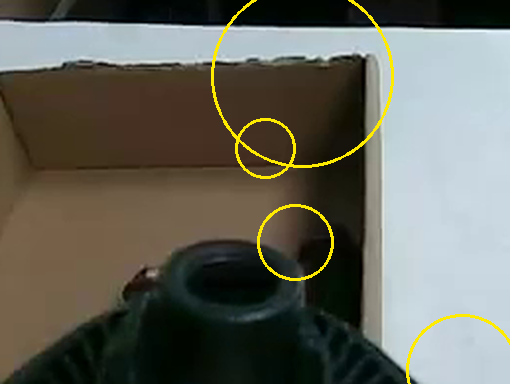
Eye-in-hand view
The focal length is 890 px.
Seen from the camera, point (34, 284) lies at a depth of 333 mm.
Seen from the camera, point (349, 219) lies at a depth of 337 mm.
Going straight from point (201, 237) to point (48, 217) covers 67 mm.
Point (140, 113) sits 357 mm from the camera.
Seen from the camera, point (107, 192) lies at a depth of 368 mm.
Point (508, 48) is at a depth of 415 mm.
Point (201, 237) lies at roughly 340 mm from the camera.
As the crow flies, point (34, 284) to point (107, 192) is 54 mm.
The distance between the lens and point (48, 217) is 360 mm.
